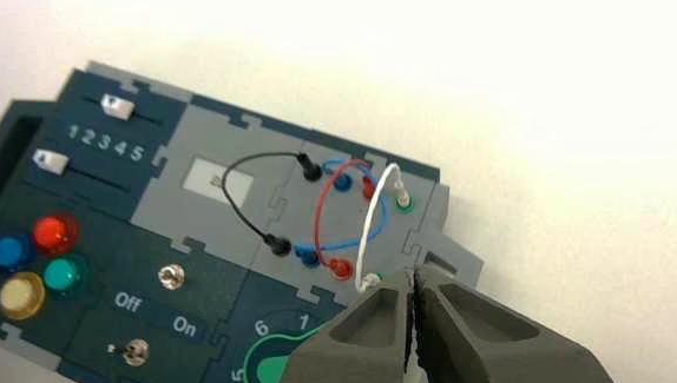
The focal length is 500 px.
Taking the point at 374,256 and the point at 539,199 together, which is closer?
the point at 374,256

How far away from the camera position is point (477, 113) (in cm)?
44.4

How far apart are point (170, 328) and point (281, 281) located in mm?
81

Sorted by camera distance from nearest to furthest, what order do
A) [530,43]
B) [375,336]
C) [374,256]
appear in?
[375,336] < [374,256] < [530,43]

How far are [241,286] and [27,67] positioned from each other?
39.1 cm

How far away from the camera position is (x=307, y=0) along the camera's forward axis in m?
0.515

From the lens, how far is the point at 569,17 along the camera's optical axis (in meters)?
0.456

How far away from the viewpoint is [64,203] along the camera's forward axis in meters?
0.388

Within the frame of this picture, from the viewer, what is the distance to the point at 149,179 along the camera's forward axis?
0.382 meters

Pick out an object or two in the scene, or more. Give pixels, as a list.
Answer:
- knob (276, 371)

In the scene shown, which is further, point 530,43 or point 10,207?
point 530,43

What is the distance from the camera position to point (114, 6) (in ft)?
1.838

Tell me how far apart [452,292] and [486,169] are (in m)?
0.331

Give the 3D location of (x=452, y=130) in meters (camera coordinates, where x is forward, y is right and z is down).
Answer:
(0.444, 0.103, -0.055)

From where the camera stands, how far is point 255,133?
37.7 centimetres

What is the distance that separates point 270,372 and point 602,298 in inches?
10.28

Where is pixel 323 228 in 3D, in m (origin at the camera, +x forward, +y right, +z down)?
(0.345, -0.009, 0.025)

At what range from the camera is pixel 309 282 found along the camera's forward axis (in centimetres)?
33.6
